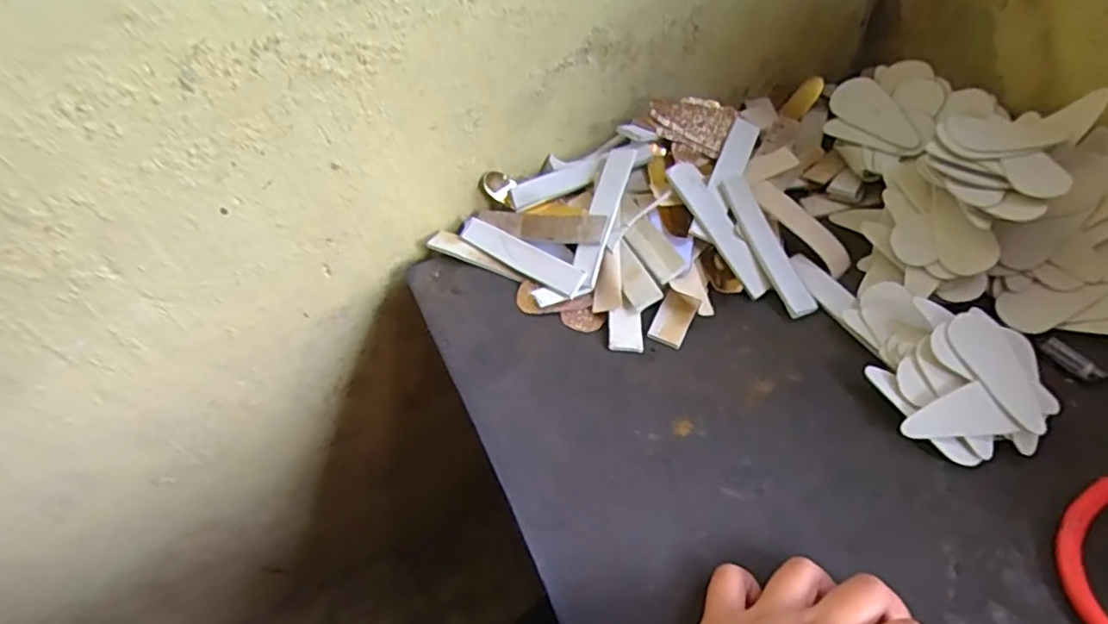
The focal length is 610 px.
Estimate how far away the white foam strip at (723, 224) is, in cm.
42.5
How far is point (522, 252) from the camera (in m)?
0.431
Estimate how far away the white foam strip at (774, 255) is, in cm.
41.5
